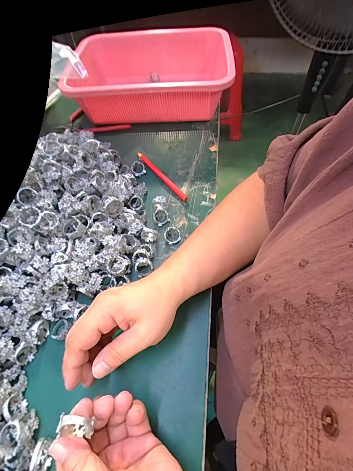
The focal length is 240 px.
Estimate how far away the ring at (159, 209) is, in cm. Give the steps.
Edge pixels: (157, 195), (161, 226)
True span parallel to the image plane ≈ 4.5 cm
Apparent span = sqrt((161 - 157)^2 + (226 - 195)^2) = 31 px
Depth = focal length * true span / apparent span = 240 * 4.5 / 31 = 34.8 cm
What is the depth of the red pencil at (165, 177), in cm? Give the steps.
Edge pixels: (137, 152), (187, 200)
True span parallel to the image plane ≈ 11.5 cm
Apparent span = sqrt((187 - 137)^2 + (200 - 152)^2) = 69 px
Depth = focal length * true span / apparent span = 240 * 11.5 / 69 = 40.0 cm
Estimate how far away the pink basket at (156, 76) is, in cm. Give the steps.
Edge pixels: (58, 83), (235, 76)
True span parallel to the image plane ≈ 35.3 cm
Apparent span = sqrt((235 - 58)^2 + (83 - 76)^2) = 177 px
Depth = focal length * true span / apparent span = 240 * 35.3 / 177 = 47.9 cm
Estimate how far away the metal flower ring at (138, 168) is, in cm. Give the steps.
Edge pixels: (138, 160), (138, 177)
True span parallel to the image plane ≈ 2.9 cm
Apparent span = 177 - 160 = 17 px
Depth = focal length * true span / apparent span = 240 * 2.9 / 17 = 40.9 cm
